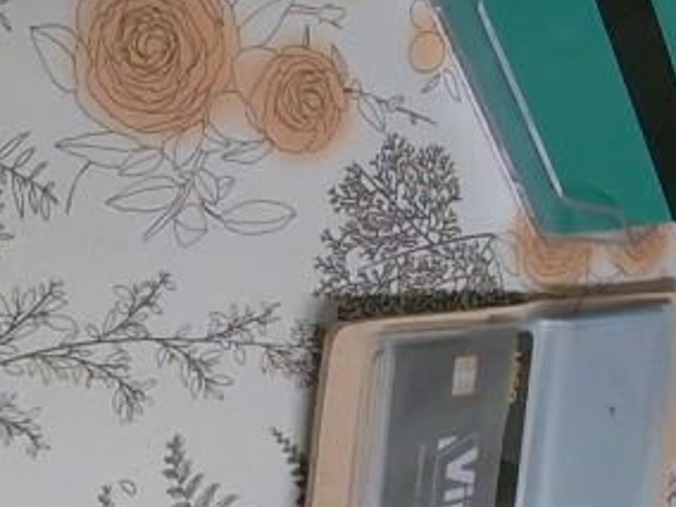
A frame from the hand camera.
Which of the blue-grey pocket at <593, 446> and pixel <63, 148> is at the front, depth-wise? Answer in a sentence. Comparing the blue-grey pocket at <593, 446> and pixel <63, 148>, the smaller distance from the camera belongs to pixel <63, 148>.
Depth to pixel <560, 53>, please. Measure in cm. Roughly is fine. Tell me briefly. Pixel <560, 53> is at a depth of 24 cm.
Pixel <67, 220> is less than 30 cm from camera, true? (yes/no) yes
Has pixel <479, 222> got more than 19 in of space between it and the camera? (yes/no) no
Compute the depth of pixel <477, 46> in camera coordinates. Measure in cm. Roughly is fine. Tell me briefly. Along the camera's viewing axis, pixel <477, 46> is 25 cm out.
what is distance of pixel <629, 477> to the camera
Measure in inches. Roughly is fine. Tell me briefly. The depth of pixel <629, 477> is 13 in.
